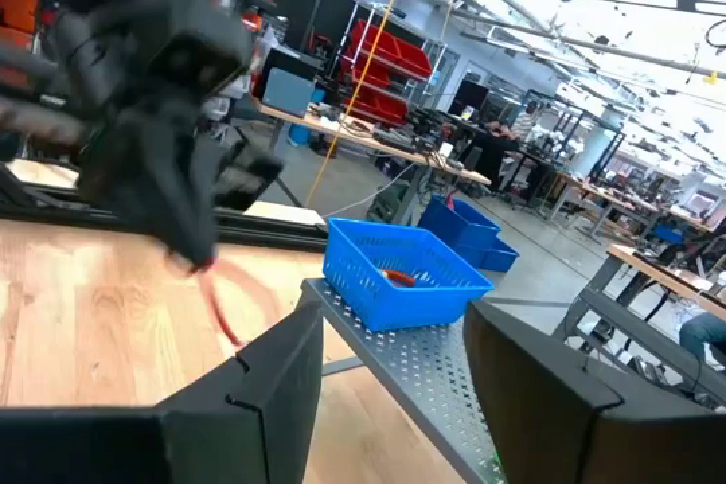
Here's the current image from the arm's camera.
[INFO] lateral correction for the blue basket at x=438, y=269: right
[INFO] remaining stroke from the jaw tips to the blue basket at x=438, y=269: 0.359m
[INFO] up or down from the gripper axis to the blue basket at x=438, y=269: down
